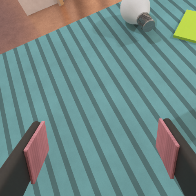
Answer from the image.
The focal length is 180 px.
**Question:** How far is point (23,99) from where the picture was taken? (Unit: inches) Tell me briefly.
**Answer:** Around 13.0 in.

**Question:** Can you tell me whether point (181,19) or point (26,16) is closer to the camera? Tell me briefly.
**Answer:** Point (181,19), by the look of it.

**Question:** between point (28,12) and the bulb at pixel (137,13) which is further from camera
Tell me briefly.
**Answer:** Point (28,12) sits farther back.

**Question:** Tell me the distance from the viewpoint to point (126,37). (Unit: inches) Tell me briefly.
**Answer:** Close to 14.0 in.

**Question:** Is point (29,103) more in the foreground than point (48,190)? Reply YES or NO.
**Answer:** NO

